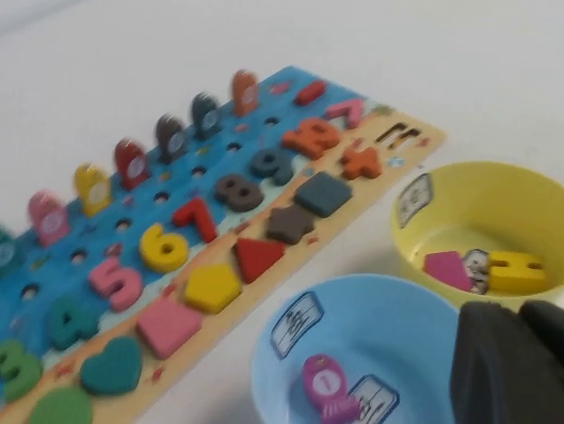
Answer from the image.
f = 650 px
[request] How wide do my fingers need to spread to hold the magenta-pink block at pixel x=165, y=324? Reply in plain English.
[reply] Roughly 0.034 m.
[request] From where this photo was taken, how far away is the magenta-pink block at pixel x=165, y=324? Reply in plain English.
[reply] Close to 0.418 m.
[request] Say which is more distant from the camera: the board at pixel x=365, y=144 or the yellow bowl at pixel x=467, y=206. Reply in plain English.
[reply] My answer is the board.
